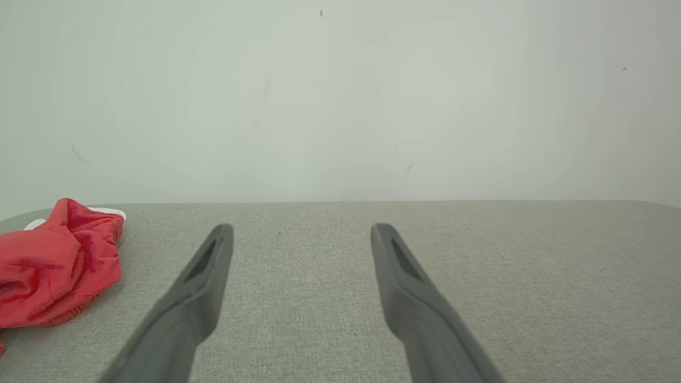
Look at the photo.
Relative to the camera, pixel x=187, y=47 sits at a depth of 49.3 centimeters.
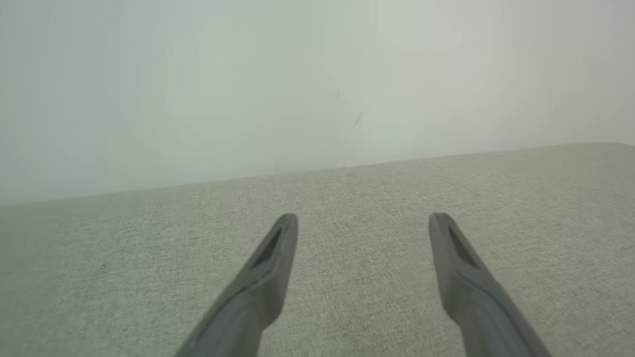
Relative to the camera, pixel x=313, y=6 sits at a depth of 38.9 centimeters.
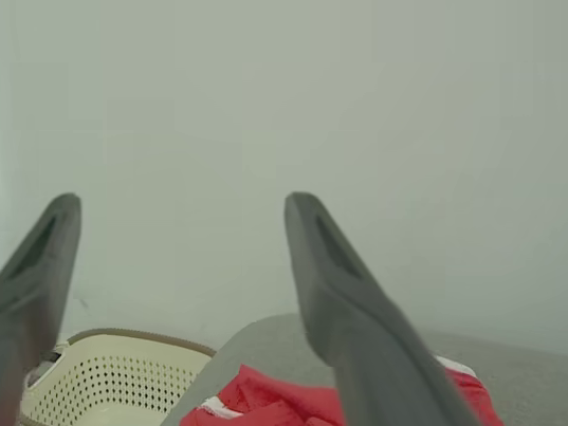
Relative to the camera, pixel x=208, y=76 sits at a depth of 64.0 centimeters.
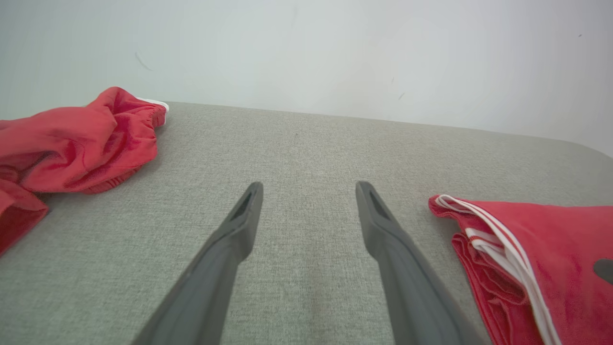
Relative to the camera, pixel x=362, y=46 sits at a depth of 46.8 centimeters.
